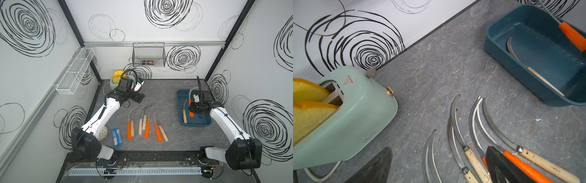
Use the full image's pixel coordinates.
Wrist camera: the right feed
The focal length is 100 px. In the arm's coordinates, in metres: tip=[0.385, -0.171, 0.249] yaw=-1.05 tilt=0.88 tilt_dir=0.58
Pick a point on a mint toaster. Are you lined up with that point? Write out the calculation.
Mint toaster: at (348, 118)
Spot straight below the gripper: (444, 143)
Error right in the picture: about -0.196 m
Error up in the picture: about 0.047 m
Picture right, in the arm's axes = (cos(yaw), sin(yaw)) = (cos(-1.05), sin(-1.05)) = (0.498, -0.867)
Picture up, in the arm's axes = (-sin(yaw), cos(yaw)) = (0.867, 0.498)
Move = error right * picture right + error up * picture up = -0.196 * (0.498, -0.867) + 0.047 * (0.867, 0.498) = (-0.057, 0.193) m
New position = tip + move = (0.385, -0.171) + (-0.057, 0.193) = (0.328, 0.022) m
Distance to move = sqrt((-0.057)^2 + 0.193^2) = 0.201 m
Lined up (within 0.02 m)? 0.201 >= 0.02, so no
